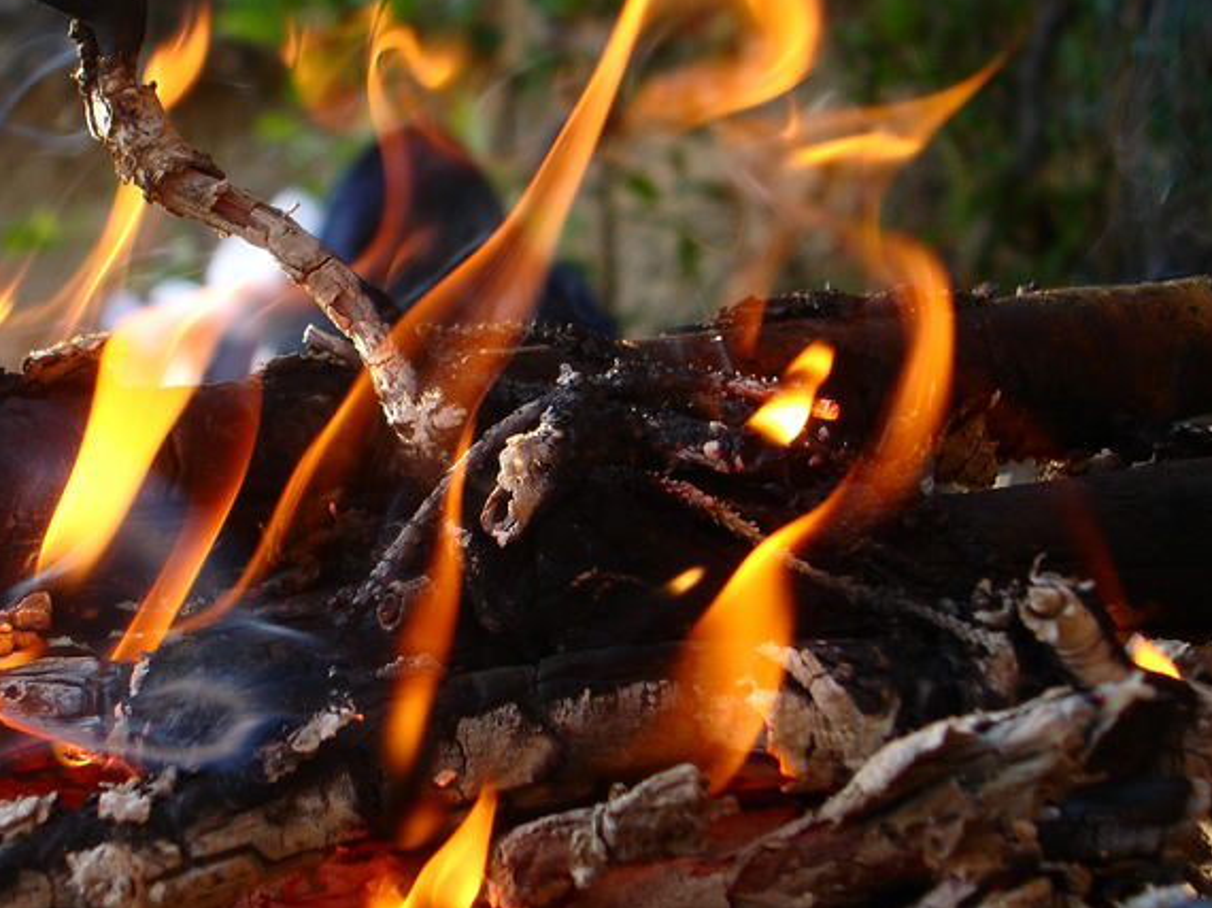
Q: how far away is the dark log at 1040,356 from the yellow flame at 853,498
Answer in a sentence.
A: The segment joining the yellow flame at 853,498 and the dark log at 1040,356 has a length of 12.7 cm.
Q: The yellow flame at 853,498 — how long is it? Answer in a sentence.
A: The longest measurement of the yellow flame at 853,498 is around 14.6 cm.
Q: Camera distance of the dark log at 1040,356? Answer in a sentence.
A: The camera sees the dark log at 1040,356 at a depth of 49.9 cm.
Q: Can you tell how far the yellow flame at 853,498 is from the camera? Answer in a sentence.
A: The image puts the yellow flame at 853,498 at a depth of 41.4 cm.
